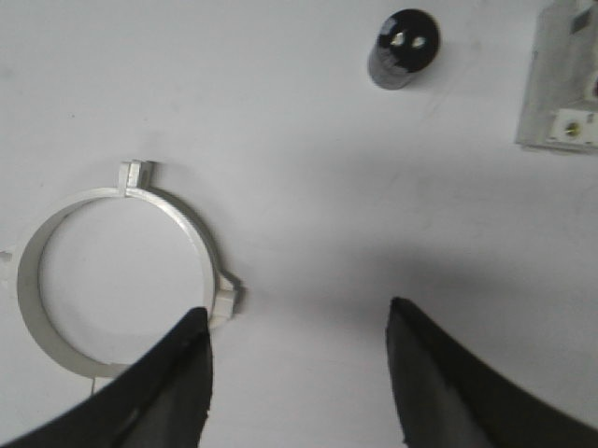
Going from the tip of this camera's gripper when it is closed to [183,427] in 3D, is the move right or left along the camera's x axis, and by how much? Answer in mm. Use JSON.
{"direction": "left", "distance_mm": 24}

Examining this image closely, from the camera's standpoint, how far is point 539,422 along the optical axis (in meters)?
0.064

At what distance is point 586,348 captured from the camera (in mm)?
283

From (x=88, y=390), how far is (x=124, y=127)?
165 mm

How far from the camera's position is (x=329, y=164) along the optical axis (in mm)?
278

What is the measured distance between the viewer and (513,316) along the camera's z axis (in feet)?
0.927

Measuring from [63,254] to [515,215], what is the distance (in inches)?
10.85

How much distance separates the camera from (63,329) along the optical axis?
0.939 ft

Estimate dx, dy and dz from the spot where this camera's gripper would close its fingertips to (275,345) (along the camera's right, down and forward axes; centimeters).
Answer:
(-1.6, 5.1, 17.0)

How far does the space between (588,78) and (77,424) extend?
230mm

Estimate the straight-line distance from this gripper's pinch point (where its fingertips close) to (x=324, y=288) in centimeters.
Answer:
16.9

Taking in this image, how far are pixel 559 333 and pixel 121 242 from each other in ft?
0.895

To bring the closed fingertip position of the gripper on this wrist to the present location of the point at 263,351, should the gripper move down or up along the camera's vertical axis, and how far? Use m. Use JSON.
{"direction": "down", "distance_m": 0.054}

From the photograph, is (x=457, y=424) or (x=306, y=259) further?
(x=306, y=259)

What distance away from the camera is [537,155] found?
0.274 m

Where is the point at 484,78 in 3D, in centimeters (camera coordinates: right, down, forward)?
(11.0, -7.8, 27.0)

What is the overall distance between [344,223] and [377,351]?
8.2 centimetres

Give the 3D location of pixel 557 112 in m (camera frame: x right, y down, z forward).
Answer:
(0.129, -0.050, 0.229)

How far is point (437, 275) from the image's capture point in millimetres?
282

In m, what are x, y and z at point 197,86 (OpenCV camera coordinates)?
(-0.059, -0.076, 0.277)

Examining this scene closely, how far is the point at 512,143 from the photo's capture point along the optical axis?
27.4cm

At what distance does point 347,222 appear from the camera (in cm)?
28.1

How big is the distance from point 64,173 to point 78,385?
132 mm

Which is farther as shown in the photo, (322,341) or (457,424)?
(322,341)
